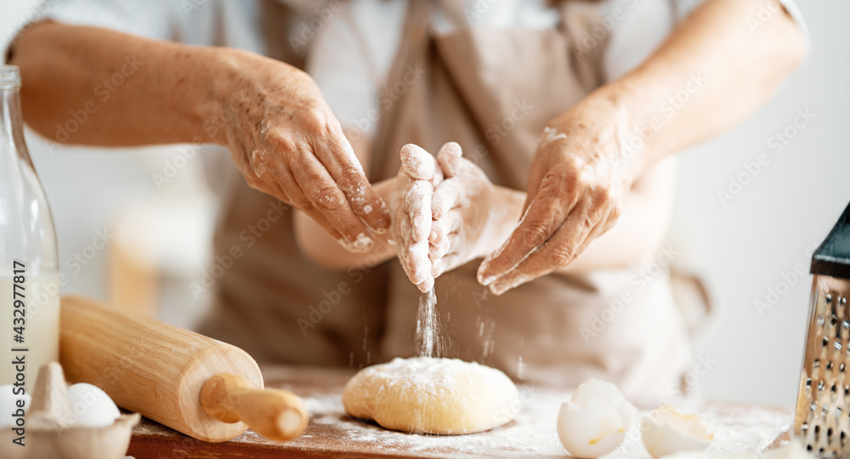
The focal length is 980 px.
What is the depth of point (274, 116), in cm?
85.9
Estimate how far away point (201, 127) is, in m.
0.96
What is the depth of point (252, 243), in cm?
128.1
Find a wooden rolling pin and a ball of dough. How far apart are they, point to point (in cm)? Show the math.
Wooden rolling pin: at (173, 375), depth: about 81.0 cm
Ball of dough: at (433, 396), depth: about 88.4 cm
Difference across the image: about 21.7 cm
Depth difference = 88.4 - 81.0 = 7.4 cm
Straight-line distance = sqrt(difference across the image^2 + depth difference^2) = sqrt(21.7^2 + 7.4^2) = 22.9 cm
